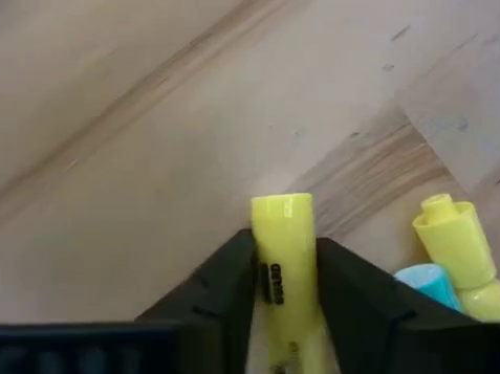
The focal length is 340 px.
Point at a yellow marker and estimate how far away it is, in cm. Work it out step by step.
Pixel: (283, 263)
Edges: (263, 289), (316, 283)
Span in pixels = √((316 − 263)² + (289 − 283)²) = 53 px
True span ≈ 1.4 cm
Depth = focal length × true span / span in pixels = 340 × 1.4 / 53 = 9.0 cm
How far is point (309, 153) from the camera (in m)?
0.099
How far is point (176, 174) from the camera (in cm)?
9.4
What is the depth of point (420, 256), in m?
0.102
